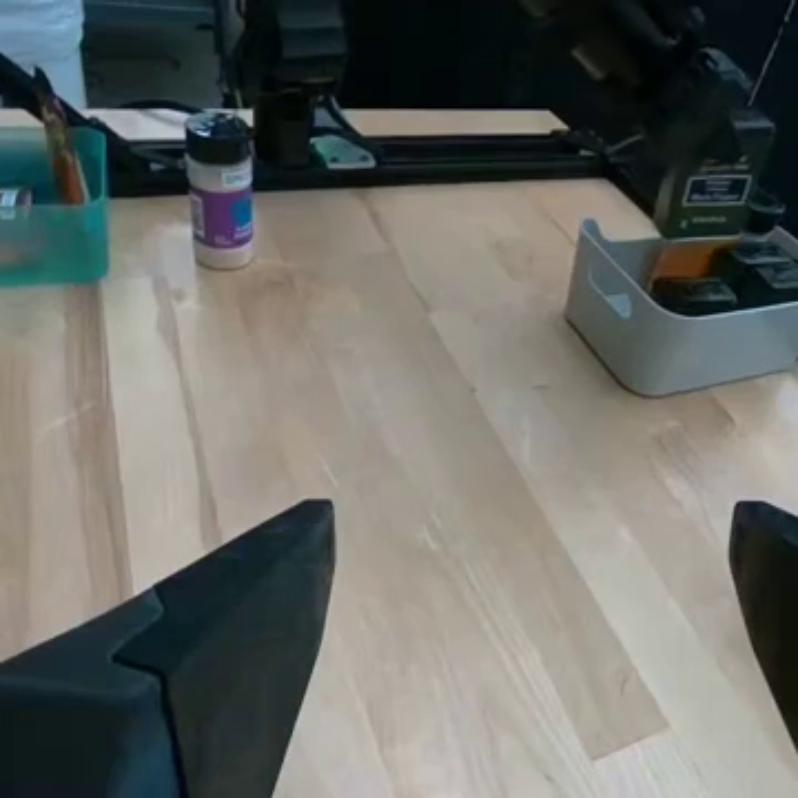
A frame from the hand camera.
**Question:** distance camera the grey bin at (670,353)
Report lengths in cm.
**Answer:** 51.6cm.

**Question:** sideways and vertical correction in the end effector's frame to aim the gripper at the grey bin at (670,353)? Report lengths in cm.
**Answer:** 13.4cm to the right, 9.2cm down.

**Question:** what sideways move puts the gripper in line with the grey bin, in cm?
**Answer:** 13.4cm to the right.

